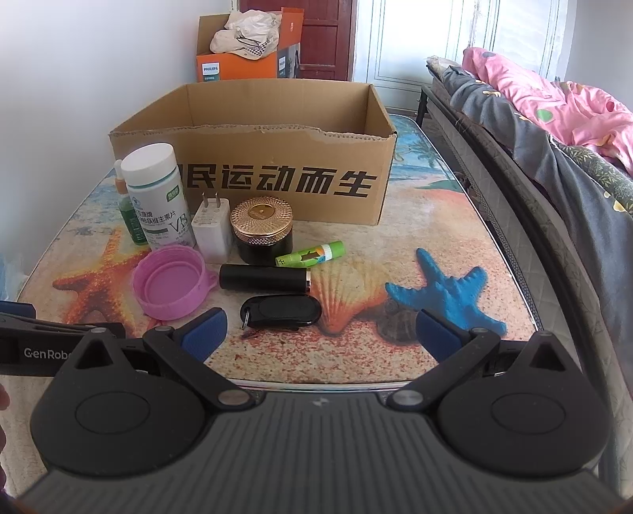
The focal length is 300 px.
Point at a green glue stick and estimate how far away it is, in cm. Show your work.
Position in the image: (308, 257)
Endpoints: (277, 266), (344, 247)
Size in the image = √((344 - 277)² + (266 - 247)²) = 70 px
True size ≈ 6.6 cm
Distance = focal length · true size / size in the image = 300 · 6.6 / 70 = 28.3 cm
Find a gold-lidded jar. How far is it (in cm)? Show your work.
Position in the image: (262, 220)
Endpoints: (234, 230), (291, 230)
Size in the image = 291 - 234 = 57 px
True size ≈ 5.1 cm
Distance = focal length · true size / size in the image = 300 · 5.1 / 57 = 26.8 cm
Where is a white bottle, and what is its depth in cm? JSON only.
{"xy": [150, 170], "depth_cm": 20.9}
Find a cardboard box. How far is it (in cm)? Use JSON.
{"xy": [315, 145], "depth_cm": 26.0}
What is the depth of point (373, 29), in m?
1.600
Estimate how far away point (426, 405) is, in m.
0.053
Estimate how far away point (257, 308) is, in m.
0.226
